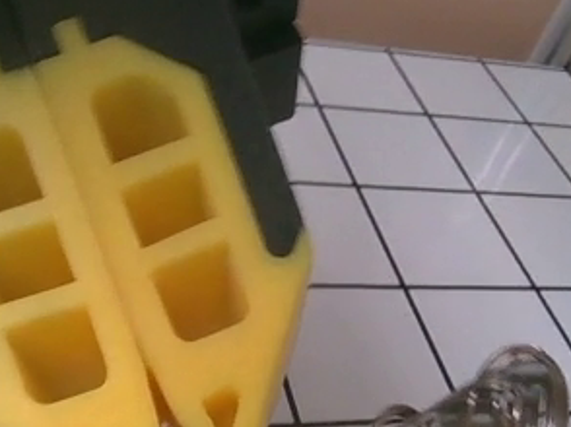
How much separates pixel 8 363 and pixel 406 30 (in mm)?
757

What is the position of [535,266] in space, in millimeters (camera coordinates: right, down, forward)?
(173, 39, 554)

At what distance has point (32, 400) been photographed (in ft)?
0.29

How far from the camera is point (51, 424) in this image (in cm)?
9.0

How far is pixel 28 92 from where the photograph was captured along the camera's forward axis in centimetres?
9.8

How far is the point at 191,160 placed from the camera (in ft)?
0.33

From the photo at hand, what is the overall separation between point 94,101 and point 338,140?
1.684ft

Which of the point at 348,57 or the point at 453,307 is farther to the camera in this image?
the point at 348,57

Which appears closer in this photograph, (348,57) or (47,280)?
(47,280)

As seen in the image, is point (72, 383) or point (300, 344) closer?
point (72, 383)

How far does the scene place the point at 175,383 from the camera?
0.309 ft

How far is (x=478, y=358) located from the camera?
467mm

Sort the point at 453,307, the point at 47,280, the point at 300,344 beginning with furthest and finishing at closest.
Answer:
1. the point at 453,307
2. the point at 300,344
3. the point at 47,280

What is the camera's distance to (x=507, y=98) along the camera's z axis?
742 millimetres

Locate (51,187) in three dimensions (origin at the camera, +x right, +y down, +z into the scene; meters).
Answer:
(-0.029, -0.003, 0.095)

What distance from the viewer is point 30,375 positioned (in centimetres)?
9.6

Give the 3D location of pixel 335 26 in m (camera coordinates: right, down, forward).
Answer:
(0.045, -0.178, 0.776)

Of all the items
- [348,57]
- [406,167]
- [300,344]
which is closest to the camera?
[300,344]

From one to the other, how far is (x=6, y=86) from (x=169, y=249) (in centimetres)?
3.0

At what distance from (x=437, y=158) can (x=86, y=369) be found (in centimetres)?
55.0

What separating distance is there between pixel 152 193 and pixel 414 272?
0.42 meters

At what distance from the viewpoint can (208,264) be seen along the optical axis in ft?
0.33
